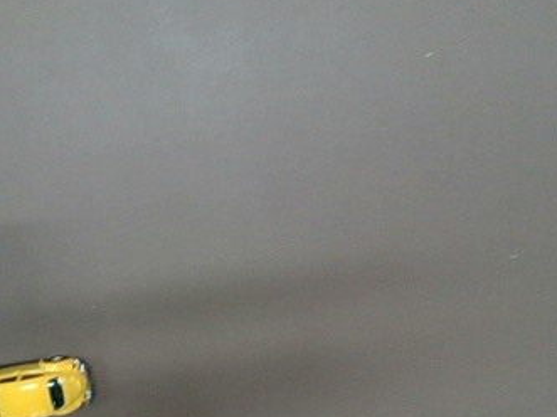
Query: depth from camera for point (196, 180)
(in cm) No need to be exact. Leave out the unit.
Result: 52
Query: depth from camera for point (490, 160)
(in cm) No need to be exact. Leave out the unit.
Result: 54
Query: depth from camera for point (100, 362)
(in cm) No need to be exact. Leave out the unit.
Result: 52
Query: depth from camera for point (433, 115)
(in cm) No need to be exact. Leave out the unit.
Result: 53
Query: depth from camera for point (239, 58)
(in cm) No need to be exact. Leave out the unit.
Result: 51
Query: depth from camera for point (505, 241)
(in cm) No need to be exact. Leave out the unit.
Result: 55
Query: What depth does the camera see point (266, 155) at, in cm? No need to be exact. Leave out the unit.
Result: 52
